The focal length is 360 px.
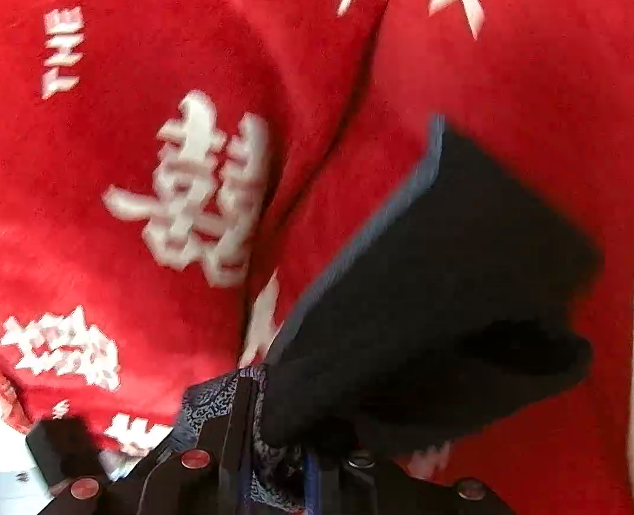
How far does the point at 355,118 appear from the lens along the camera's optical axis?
29.9cm

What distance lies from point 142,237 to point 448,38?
351 millimetres

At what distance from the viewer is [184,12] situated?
9.48 inches

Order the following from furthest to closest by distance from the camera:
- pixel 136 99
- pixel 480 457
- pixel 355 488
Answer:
pixel 136 99 > pixel 480 457 > pixel 355 488

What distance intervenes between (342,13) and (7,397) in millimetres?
966

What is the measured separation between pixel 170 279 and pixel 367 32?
33.7 centimetres

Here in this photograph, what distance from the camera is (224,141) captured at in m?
0.314

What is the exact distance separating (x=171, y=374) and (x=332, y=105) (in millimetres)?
491

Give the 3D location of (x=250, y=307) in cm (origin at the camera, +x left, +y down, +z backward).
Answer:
(8.5, 6.4, -45.6)

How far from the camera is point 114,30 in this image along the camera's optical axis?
0.811ft

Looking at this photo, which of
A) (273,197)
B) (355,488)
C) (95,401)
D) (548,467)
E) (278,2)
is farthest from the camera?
(95,401)

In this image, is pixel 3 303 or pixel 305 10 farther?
pixel 3 303

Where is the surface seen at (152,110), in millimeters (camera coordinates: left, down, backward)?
(149, -143, -295)

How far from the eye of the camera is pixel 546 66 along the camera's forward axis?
136 mm

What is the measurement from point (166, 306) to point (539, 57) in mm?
454

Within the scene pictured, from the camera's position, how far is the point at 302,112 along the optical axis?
11.70 inches

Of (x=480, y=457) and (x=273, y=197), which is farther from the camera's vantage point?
(x=273, y=197)

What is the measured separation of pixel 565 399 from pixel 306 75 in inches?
11.27

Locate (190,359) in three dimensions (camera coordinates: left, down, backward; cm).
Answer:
(19.1, 15.4, -51.1)

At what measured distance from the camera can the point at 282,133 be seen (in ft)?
1.038

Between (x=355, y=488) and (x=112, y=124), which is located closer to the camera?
(x=355, y=488)

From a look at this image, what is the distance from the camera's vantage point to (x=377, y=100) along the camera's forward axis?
27.5cm

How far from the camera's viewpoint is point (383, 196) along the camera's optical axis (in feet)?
0.882
